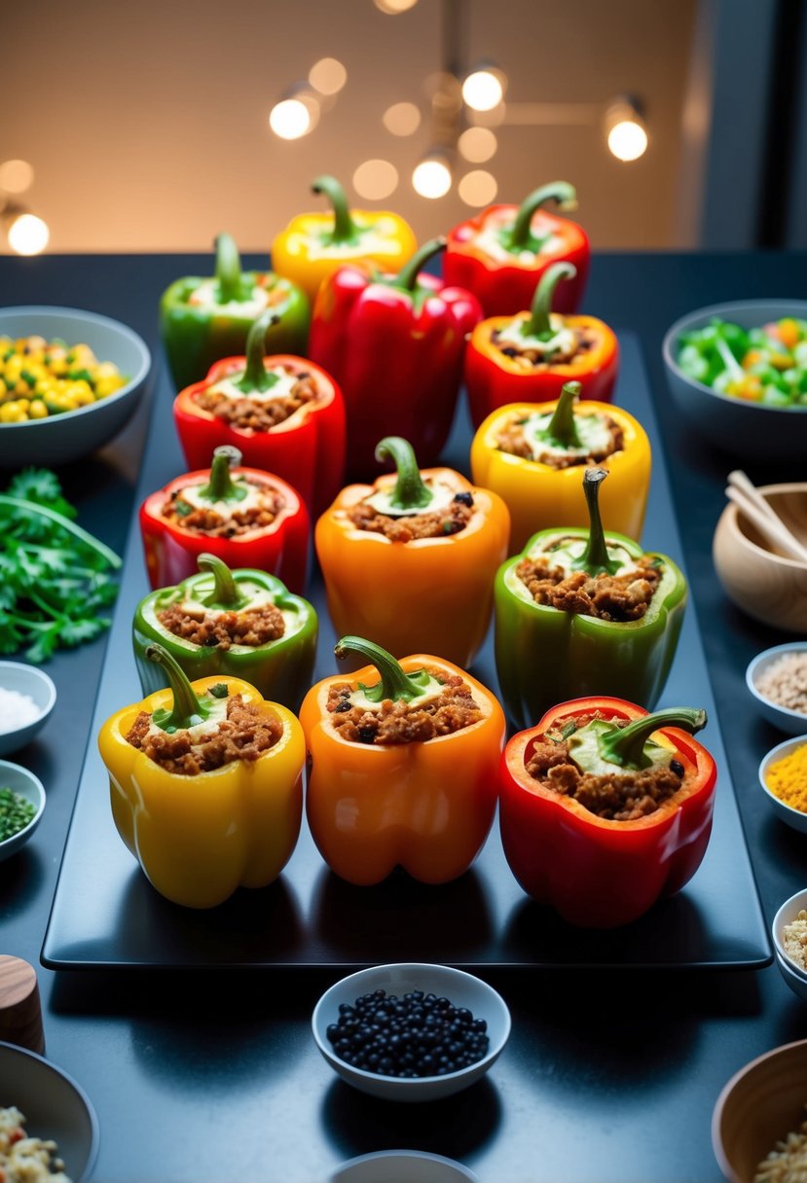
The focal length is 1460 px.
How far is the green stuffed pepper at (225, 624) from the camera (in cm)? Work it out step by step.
Edges: (132, 633), (318, 633)
Physical size ≈ 30.7 cm
Size in the image = 318 - 132 = 186 px
Depth = focal length · physical size / size in the image = 1460 · 30.7 / 186 = 241.0 cm
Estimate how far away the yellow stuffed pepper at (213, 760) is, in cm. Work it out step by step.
Edges: (164, 649), (166, 899)
Physical size ≈ 36.1 cm
Size in the image = √((166 - 164)² + (899 - 649)²) = 250 px
Depth = focal length · physical size / size in the image = 1460 · 36.1 / 250 = 210.8 cm
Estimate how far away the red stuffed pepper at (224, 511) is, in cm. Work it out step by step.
Edges: (140, 520), (309, 520)
Physical size ≈ 31.3 cm
Size in the image = 309 - 140 = 169 px
Depth = focal length · physical size / size in the image = 1460 · 31.3 / 169 = 270.4 cm
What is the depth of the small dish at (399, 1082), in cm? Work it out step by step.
Edges: (311, 1028), (511, 1028)
Physical size ≈ 26.8 cm
Size in the image = 511 - 311 = 200 px
Depth = focal length · physical size / size in the image = 1460 · 26.8 / 200 = 195.6 cm
